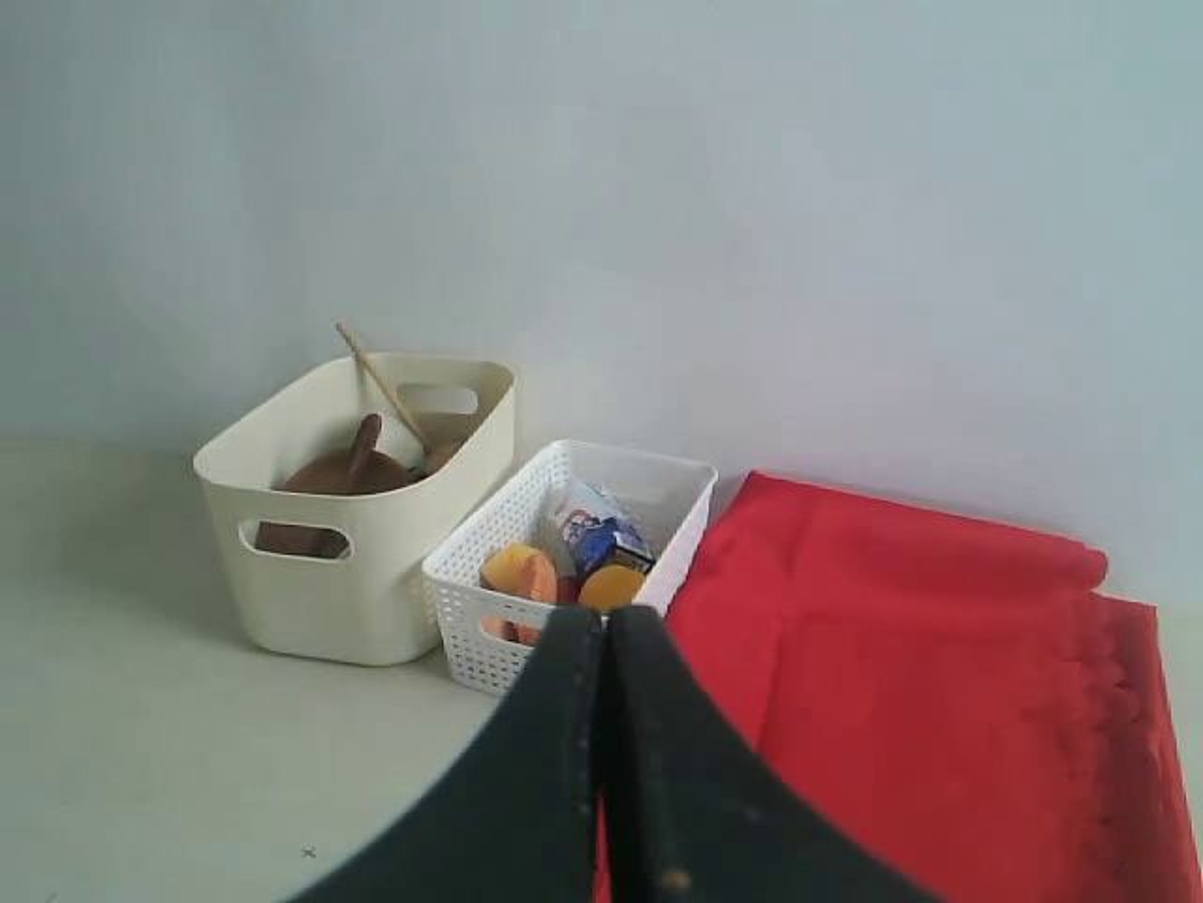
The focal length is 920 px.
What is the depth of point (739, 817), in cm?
7.2
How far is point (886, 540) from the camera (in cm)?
70.3
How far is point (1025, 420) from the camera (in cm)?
67.1
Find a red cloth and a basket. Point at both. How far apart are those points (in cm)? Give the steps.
Red cloth: pixel (929, 668), depth ≈ 62.1 cm
Basket: pixel (358, 606), depth ≈ 62.4 cm
Gap across the image ≈ 38.4 cm
Depth gap = 62.4 - 62.1 = 0.3 cm
Total distance = √(gap across the image² + depth gap²) = √(38.4² + 0.3²) = 38.4 cm
